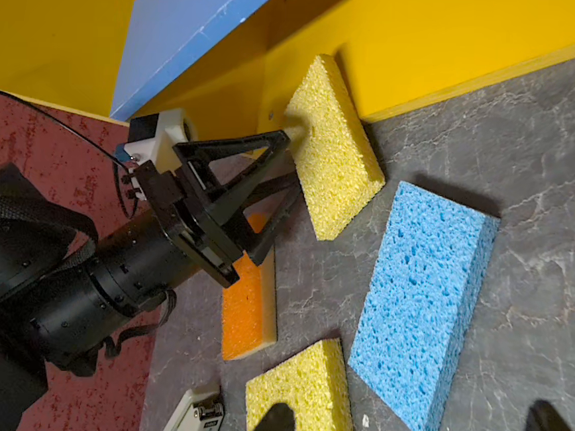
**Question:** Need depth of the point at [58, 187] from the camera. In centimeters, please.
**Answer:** 71.8cm

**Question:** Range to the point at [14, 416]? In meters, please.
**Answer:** 0.322m

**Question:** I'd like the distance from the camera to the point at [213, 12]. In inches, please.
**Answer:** 9.0in

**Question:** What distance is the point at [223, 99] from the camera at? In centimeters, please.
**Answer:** 48.5cm

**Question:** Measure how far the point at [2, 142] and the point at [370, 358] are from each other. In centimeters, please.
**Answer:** 60.2cm

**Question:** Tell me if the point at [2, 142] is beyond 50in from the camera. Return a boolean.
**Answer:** false

